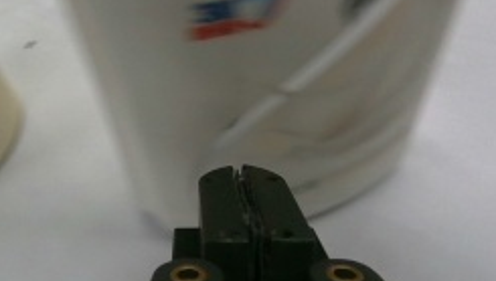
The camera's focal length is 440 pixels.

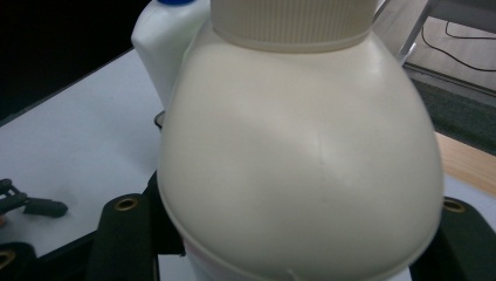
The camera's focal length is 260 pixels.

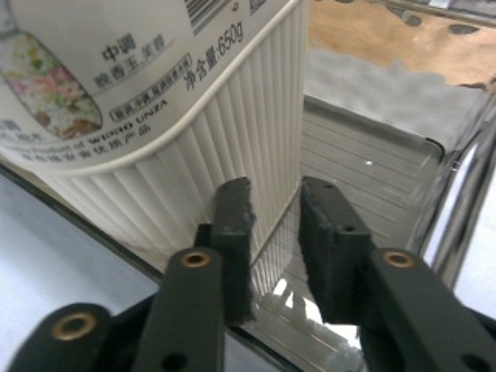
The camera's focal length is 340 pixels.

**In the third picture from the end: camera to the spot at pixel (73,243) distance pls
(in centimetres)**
15.2

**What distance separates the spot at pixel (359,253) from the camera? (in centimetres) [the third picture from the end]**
14.6

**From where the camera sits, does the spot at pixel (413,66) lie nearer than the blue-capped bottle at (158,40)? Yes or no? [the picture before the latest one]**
no

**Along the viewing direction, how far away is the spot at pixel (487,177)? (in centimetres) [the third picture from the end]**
16.1

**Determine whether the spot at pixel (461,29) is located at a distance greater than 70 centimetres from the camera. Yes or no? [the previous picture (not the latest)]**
yes

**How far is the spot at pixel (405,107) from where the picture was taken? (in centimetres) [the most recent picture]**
19.0

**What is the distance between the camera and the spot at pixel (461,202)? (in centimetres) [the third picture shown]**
10.8

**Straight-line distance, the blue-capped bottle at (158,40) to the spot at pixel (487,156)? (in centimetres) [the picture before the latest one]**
47.5

